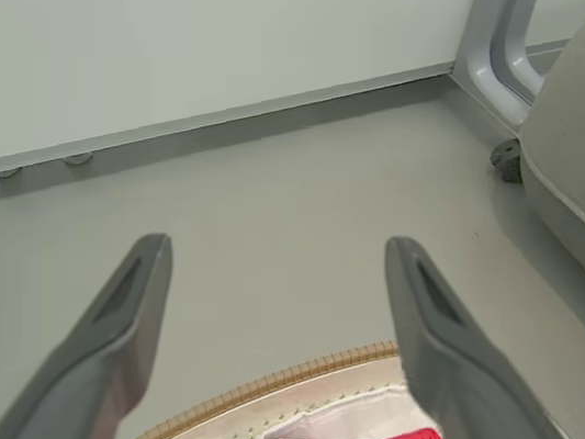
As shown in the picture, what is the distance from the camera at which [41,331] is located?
0.552 m

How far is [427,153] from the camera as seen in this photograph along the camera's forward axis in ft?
2.546

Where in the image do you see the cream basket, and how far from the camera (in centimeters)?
[239,395], 36.5 centimeters

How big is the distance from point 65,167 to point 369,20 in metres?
0.449

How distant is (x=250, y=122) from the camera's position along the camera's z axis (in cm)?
80.2

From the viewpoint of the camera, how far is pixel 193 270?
2.025 feet

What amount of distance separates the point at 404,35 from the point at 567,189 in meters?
0.310

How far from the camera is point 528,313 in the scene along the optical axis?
60.8cm

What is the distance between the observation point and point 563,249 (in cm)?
67.4

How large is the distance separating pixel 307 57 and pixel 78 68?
285 mm

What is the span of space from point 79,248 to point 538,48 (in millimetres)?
754

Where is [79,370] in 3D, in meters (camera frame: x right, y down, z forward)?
(-0.029, 0.021, 0.072)

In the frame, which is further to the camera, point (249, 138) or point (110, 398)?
point (249, 138)

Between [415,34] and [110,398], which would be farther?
[415,34]

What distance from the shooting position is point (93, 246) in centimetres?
63.2

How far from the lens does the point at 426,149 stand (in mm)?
783

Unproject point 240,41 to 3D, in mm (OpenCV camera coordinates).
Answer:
(-61, -213, 636)

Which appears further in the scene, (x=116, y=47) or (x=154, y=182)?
(x=154, y=182)
